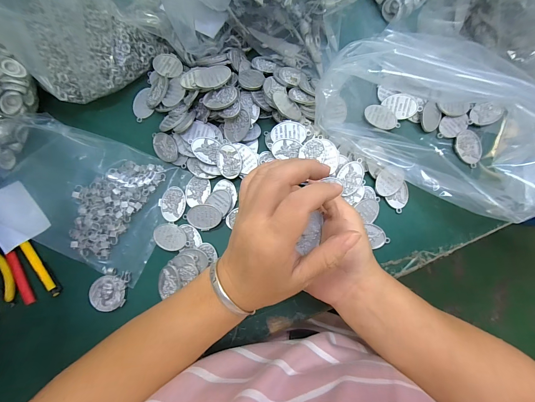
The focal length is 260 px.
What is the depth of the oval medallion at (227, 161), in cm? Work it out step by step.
Edges: (229, 143), (230, 179)
Real span ≈ 4.3 cm
Span in the image = √((230 - 229)² + (179 - 143)²) = 36 px
Depth = focal length × real span / span in the image = 260 × 4.3 / 36 = 31.1 cm
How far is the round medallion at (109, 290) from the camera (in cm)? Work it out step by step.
Edges: (109, 268), (109, 312)
Real span ≈ 5.0 cm
Span in the image = 312 - 268 = 44 px
Depth = focal length × real span / span in the image = 260 × 5.0 / 44 = 29.5 cm
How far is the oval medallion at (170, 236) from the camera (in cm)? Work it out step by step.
Edges: (153, 237), (186, 237)
Real span ≈ 4.0 cm
Span in the image = 186 - 153 = 33 px
Depth = focal length × real span / span in the image = 260 × 4.0 / 33 = 31.5 cm
